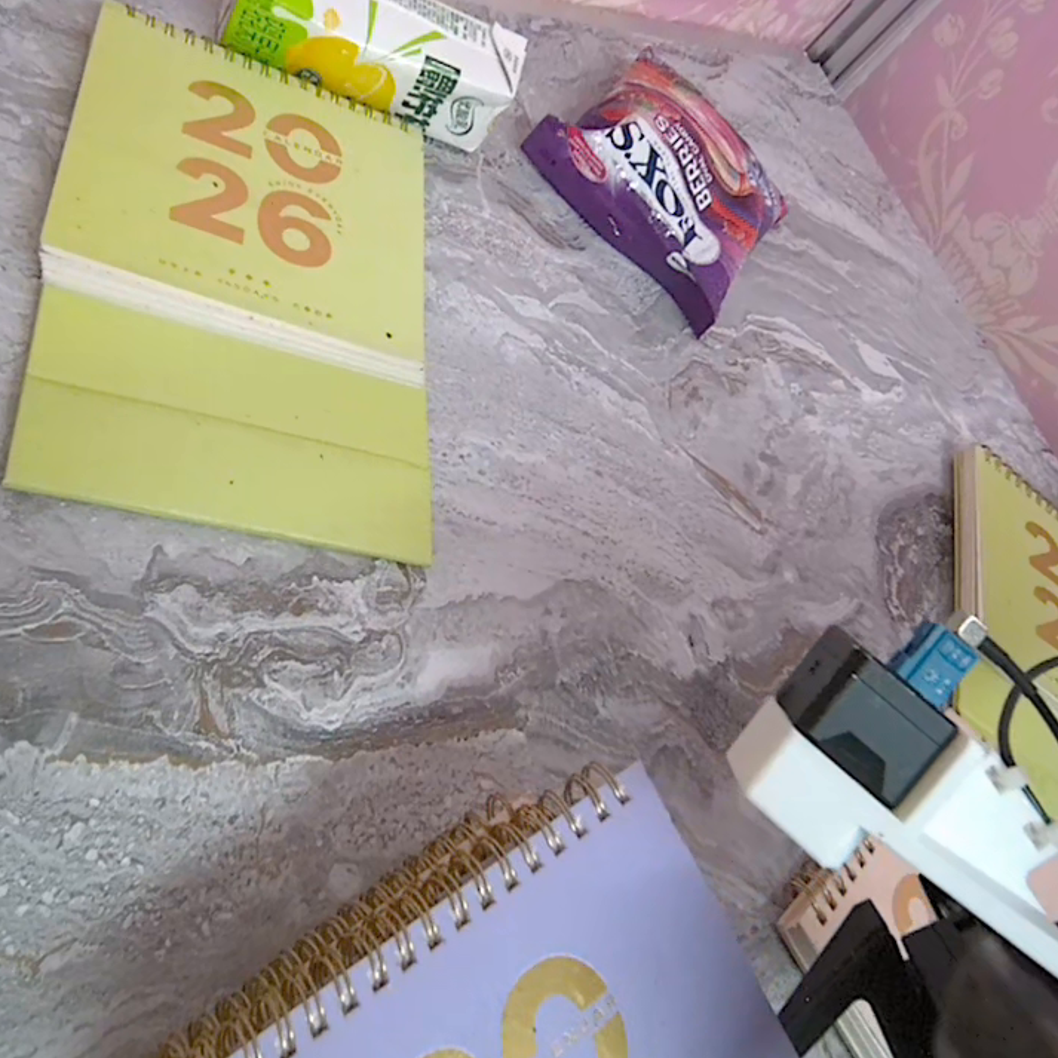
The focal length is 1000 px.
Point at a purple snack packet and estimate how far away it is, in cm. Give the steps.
Pixel: (653, 169)
Opposite edges: (595, 108), (744, 261)
Span in the image = √((744 − 595)² + (261 − 108)²) = 214 px
True span ≈ 11.1 cm
Depth = focal length × true span ÷ span in the image = 1000 × 11.1 ÷ 214 = 51.9 cm
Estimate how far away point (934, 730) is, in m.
0.237
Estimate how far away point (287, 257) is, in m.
0.404
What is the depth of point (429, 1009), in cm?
25.0
